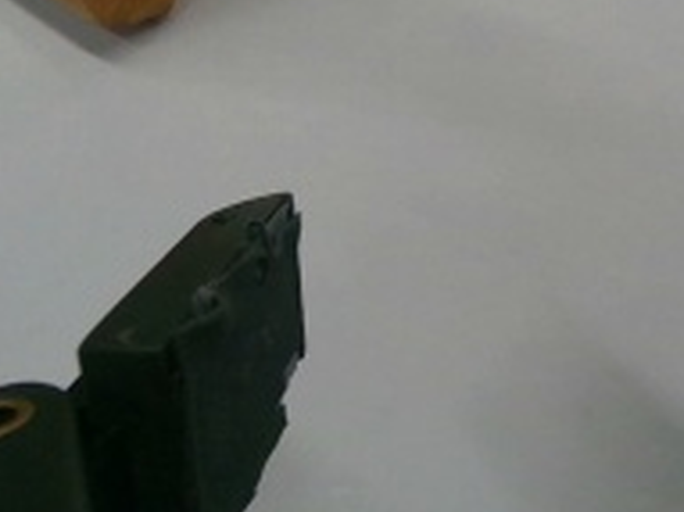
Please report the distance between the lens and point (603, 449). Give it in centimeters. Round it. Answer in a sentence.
Point (603, 449) sits about 12 cm away.

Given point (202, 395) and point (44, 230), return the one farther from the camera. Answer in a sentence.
Point (44, 230) lies farther out.

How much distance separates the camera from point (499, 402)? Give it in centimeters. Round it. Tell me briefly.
Roughly 13 cm.

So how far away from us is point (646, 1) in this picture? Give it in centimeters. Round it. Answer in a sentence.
It's roughly 18 cm from the lens.

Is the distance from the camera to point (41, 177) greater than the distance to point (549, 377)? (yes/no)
yes

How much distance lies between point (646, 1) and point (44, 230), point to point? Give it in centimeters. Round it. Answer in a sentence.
That's roughly 15 cm.

